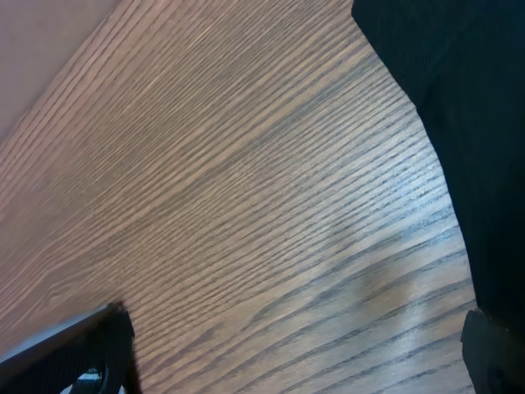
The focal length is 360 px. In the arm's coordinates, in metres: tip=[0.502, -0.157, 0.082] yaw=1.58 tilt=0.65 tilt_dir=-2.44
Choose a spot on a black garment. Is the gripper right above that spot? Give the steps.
Black garment: at (522, 72)
Where the gripper would land: (375, 275)
Gap right in the image ≈ 0.064 m
Gap up in the image ≈ 0.088 m
Image right, in the arm's axes = (cos(yaw), sin(yaw)) = (cos(1.58), sin(1.58)) = (-0.009, 1.000)
Image up, in the arm's axes = (-sin(yaw), cos(yaw)) = (-1.000, -0.009)
Move = gap right · image right + gap up · image up = 0.064 · (-0.009, 1.000) + 0.088 · (-1.000, -0.009) = (-0.089, 0.063) m
Target = tip + move = (0.502, -0.157) + (-0.089, 0.063) = (0.413, -0.094) m
Length of the move = √((-0.089)² + 0.063²) = 0.109 m
Lined up (within 0.02 m)? 0.109 ≥ 0.02, so no
